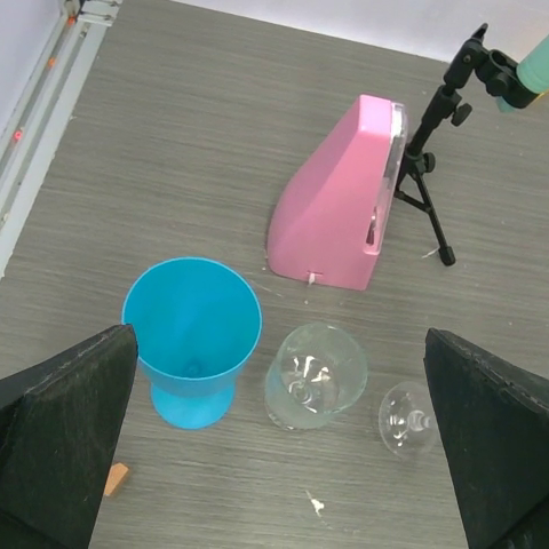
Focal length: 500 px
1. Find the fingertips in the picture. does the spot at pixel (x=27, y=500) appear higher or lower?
In the picture, the spot at pixel (x=27, y=500) appears lower than the fingertips.
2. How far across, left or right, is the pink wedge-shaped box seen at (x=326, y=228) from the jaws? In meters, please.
For the pink wedge-shaped box seen at (x=326, y=228): 0.038 m right.
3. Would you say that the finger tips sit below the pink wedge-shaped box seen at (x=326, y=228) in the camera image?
Yes.
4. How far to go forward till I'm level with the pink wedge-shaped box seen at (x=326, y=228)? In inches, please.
Still 9.3 in.
